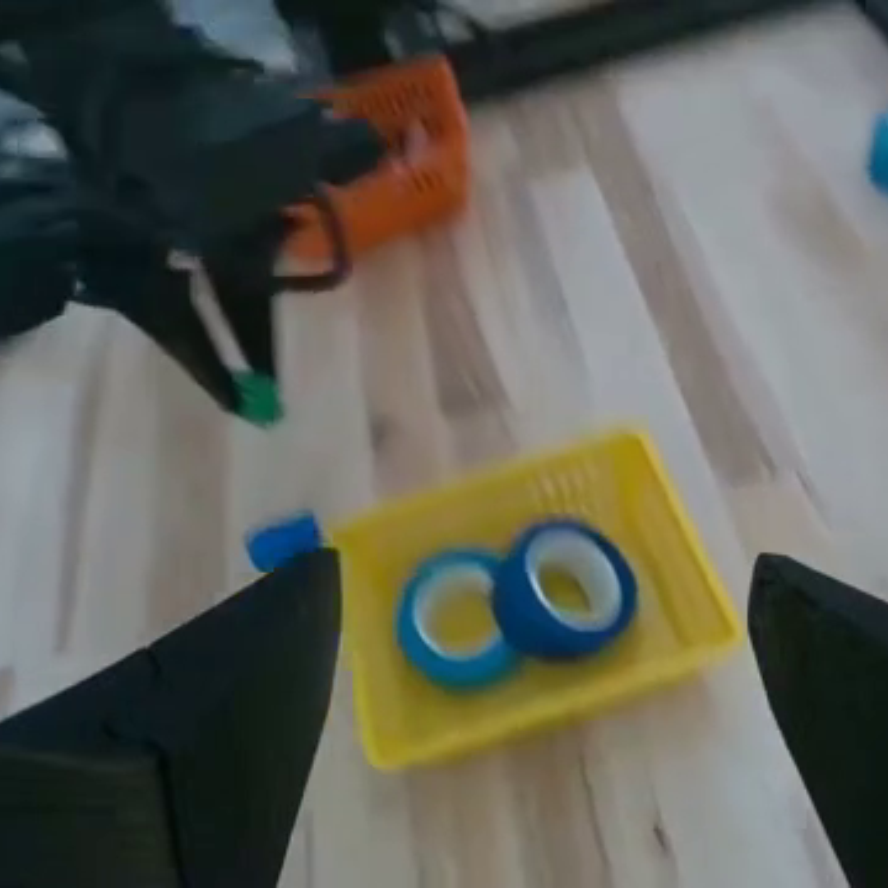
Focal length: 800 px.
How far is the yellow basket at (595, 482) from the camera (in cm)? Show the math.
Actual span ≈ 11.2 cm
Opposite edges: (481, 475), (563, 721)
Span in the image = √((563 − 481)² + (721 − 475)²) = 259 px
Distance = focal length × actual span / span in the image = 800 × 11.2 / 259 = 34.6 cm
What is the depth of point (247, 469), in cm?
46.9
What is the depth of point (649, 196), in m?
0.53
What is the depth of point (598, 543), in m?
0.36
